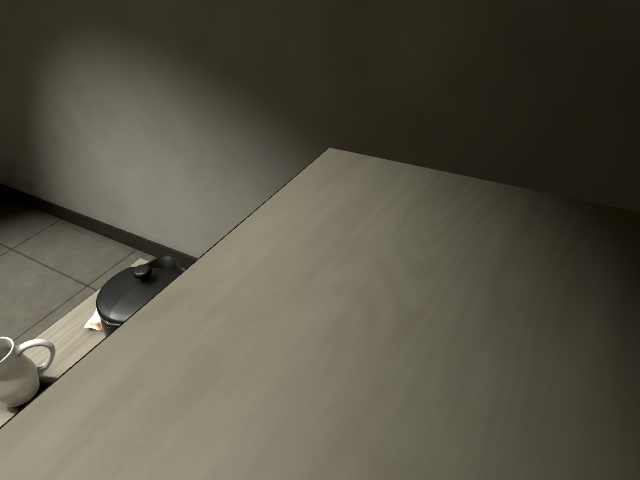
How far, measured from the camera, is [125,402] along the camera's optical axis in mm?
319

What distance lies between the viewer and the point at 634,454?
10.58 inches

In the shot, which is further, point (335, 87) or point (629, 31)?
point (335, 87)

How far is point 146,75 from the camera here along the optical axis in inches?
63.03

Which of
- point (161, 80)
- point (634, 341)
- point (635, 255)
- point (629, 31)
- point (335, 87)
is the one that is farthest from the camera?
point (161, 80)

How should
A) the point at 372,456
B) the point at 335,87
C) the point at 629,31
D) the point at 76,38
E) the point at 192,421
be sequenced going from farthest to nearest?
the point at 76,38, the point at 335,87, the point at 629,31, the point at 192,421, the point at 372,456

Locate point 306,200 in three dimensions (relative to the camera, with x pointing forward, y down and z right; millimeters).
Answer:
(501, -42, -14)

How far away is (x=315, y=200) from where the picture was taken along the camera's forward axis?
0.500 metres

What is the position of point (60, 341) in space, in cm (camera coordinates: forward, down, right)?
(85.9, 18.3, -46.8)

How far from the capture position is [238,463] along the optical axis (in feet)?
0.921

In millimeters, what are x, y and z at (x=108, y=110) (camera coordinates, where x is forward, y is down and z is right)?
(1825, -496, -810)

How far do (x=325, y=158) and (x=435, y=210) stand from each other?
6.40 inches

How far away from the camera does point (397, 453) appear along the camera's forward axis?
0.279 meters

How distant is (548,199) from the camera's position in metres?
0.472

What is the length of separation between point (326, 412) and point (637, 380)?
20.0 cm

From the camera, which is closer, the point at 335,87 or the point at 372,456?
the point at 372,456

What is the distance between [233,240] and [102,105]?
1648 mm

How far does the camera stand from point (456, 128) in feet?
3.726

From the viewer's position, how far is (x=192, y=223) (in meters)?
1.964

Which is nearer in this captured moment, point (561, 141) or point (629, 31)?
point (629, 31)

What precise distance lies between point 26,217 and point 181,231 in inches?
46.86

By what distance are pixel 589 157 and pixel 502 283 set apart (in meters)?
0.793

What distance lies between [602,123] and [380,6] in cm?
53.3
